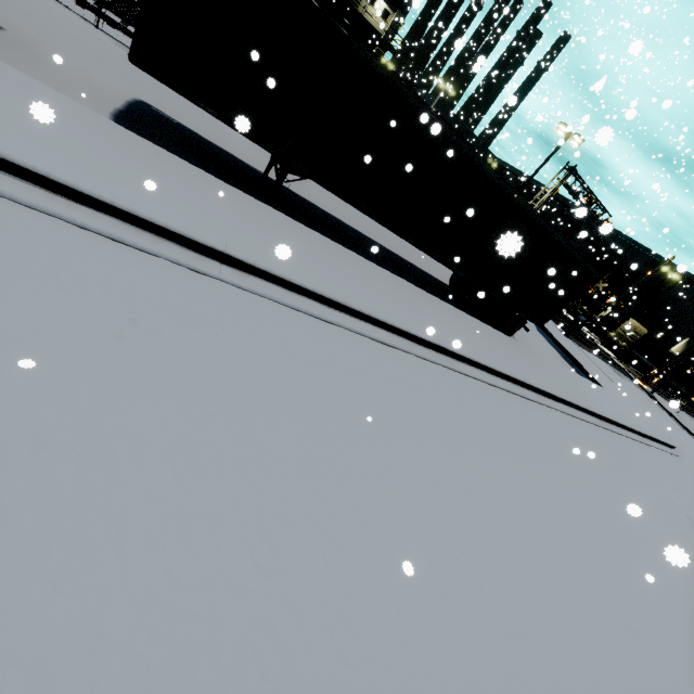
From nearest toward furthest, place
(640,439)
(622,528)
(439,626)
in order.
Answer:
(439,626) < (622,528) < (640,439)

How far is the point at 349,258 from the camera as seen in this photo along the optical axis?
843cm

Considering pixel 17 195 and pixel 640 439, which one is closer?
pixel 17 195

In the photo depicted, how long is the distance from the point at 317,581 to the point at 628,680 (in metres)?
4.46

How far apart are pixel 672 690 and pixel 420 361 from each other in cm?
574

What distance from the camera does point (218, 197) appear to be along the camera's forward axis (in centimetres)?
642

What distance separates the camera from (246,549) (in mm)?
2730

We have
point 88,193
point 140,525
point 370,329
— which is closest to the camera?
point 140,525

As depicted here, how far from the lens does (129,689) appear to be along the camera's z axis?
6.20 ft

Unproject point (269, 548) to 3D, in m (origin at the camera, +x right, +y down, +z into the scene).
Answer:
(-0.63, 1.64, 2.84)

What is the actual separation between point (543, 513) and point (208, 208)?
25.2 feet

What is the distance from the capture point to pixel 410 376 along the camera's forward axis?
21.4 feet

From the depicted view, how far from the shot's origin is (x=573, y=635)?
4219 millimetres

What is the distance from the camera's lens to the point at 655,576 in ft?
22.0

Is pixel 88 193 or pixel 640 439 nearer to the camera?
pixel 88 193

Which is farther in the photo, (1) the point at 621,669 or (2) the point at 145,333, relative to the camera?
(1) the point at 621,669

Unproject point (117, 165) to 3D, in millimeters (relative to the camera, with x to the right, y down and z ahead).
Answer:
(-3382, -2679, 5117)

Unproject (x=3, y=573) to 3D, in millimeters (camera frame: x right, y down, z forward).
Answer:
(-1898, 1250, 1919)

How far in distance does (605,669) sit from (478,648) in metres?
2.20

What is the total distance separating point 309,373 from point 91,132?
199 inches

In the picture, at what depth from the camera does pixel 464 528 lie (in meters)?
4.41

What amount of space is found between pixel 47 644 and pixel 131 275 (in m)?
3.42

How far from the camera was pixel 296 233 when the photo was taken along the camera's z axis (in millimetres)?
7500
